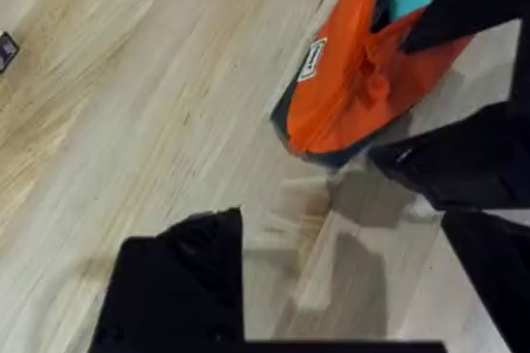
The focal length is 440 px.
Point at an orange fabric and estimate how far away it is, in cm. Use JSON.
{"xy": [372, 81], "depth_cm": 31.5}
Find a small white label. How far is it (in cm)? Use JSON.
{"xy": [316, 48], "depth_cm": 36.4}
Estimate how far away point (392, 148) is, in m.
0.27
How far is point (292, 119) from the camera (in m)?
0.35
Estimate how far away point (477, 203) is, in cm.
23.9
